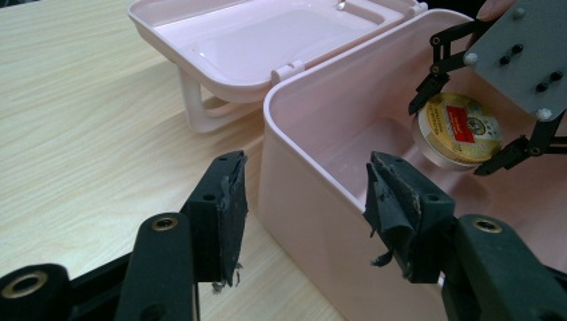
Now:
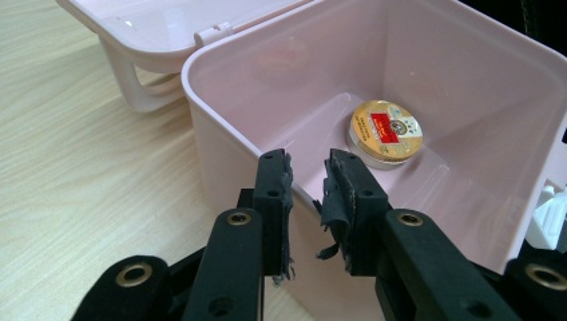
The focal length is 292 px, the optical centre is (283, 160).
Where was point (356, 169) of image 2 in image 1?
on the gripper
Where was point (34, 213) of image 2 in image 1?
[105, 220]
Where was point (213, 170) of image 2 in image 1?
[277, 192]
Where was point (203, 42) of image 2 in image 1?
[280, 78]
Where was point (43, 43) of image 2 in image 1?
[111, 63]
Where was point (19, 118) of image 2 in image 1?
[92, 132]
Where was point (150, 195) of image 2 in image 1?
hidden
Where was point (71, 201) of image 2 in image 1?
[136, 211]
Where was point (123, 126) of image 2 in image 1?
[181, 142]
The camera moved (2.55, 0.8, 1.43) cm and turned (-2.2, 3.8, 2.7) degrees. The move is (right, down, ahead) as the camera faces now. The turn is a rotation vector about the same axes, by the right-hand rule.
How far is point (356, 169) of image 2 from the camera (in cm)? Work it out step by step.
In image 1: it moves with the camera, so can't triangulate
Depth ≈ 9.2 cm
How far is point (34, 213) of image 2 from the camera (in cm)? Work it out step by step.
In image 1: (105, 220)
Lens distortion: small
With the camera's turn undone = (105, 220) rotated by (2.2, -3.8, -2.7) degrees = (82, 220)
Shift in x = 82 - 34 = 48 px
Pixels from centre = 82 - 283 = -201 px
Depth = (focal length * move right - pixels from centre * move ahead) / shift = (292 * 2.55 - (-201) * 1.43) / 48 = (744.6 - (-287.43)) / 48 = 1032.03 / 48 = 21.5 cm
